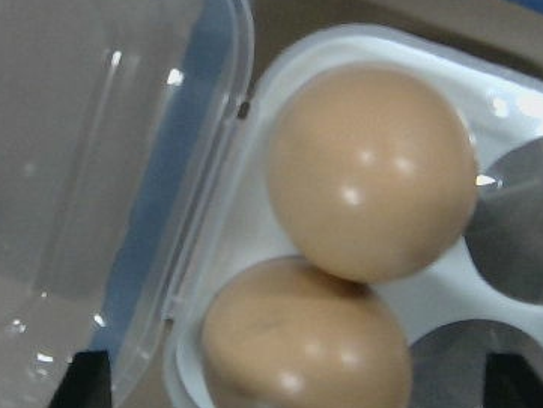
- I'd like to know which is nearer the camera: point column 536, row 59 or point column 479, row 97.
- Point column 479, row 97 sits closer.
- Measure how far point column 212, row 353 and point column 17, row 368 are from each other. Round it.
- It comes to 3 inches.
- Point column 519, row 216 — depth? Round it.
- It's roughly 7 inches from the lens.
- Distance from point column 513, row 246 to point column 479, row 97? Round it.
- My estimate is 2 inches.
